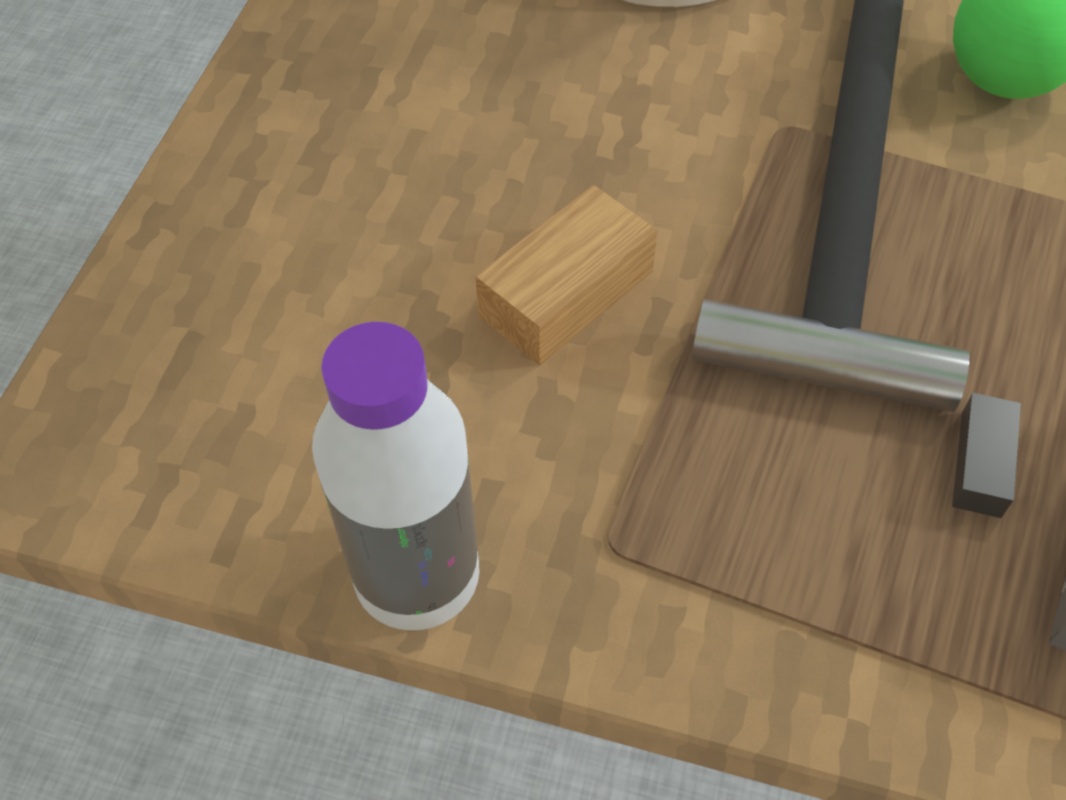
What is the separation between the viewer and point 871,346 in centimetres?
49.4

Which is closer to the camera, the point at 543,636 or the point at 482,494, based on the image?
the point at 543,636

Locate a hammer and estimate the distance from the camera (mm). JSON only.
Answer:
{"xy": [843, 260], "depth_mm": 520}

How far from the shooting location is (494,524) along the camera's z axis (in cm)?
48.3

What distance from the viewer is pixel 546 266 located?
0.519 m

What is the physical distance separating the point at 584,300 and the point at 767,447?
0.100 m

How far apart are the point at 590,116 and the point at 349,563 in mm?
284

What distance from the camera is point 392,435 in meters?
0.361

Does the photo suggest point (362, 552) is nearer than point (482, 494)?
Yes

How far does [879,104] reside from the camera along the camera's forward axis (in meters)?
0.573

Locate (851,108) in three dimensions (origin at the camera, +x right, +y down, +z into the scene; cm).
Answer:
(15.1, -13.9, 57.3)

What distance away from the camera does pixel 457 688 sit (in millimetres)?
460

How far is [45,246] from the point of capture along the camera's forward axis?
1610mm

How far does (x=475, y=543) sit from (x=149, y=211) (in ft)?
0.824

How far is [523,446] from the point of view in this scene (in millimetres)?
503

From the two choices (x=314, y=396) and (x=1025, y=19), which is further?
(x=1025, y=19)

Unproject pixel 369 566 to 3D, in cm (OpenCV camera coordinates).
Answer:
(-5.6, 5.8, 41.7)

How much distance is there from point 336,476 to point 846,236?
0.267 meters

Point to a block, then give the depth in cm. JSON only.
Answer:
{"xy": [987, 455], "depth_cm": 47.8}
